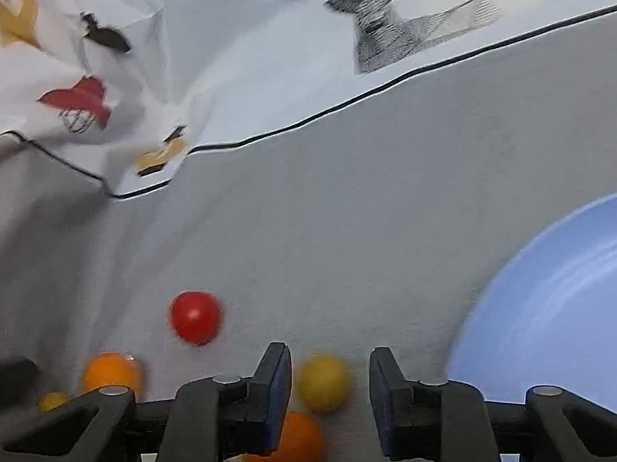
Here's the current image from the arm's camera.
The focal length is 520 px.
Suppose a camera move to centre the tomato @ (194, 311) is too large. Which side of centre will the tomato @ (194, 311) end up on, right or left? Right.
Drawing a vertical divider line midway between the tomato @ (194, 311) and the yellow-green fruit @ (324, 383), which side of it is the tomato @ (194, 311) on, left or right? Left.
